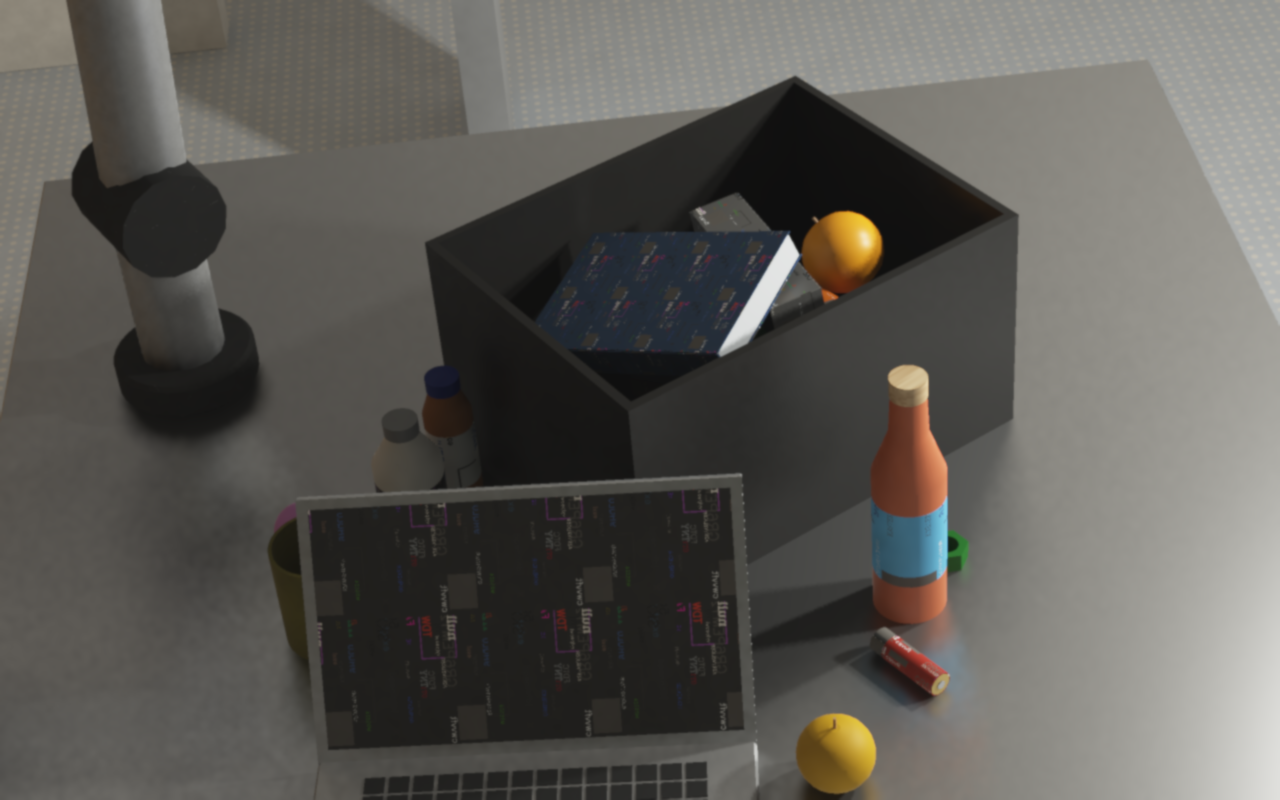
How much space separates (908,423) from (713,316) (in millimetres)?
205

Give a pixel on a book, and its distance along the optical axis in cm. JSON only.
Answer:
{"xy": [667, 298], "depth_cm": 203.7}

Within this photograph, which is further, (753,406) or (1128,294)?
(1128,294)

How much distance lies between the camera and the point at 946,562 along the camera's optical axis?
1.977m

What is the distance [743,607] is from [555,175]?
0.800 m

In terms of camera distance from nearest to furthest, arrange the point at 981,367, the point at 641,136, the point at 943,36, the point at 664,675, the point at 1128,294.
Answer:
the point at 664,675, the point at 981,367, the point at 1128,294, the point at 641,136, the point at 943,36

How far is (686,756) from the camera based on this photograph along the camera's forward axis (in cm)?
187.5

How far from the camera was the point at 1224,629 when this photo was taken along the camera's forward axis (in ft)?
6.417

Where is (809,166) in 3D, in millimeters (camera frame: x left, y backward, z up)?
(-157, -2272, 217)

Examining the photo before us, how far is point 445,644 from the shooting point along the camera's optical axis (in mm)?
1879

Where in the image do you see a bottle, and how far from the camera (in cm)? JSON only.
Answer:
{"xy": [909, 507], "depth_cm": 190.9}

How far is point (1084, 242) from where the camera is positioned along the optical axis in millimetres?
2381

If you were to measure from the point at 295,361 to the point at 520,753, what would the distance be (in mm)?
583

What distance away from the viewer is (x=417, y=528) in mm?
1865

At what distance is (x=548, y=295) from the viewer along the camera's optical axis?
7.154 ft

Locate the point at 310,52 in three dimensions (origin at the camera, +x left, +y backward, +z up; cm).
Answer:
(58.0, -431.1, 61.1)

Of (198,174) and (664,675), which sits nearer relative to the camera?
(664,675)

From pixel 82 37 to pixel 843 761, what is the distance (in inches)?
34.68

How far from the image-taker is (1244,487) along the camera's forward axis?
6.845 feet
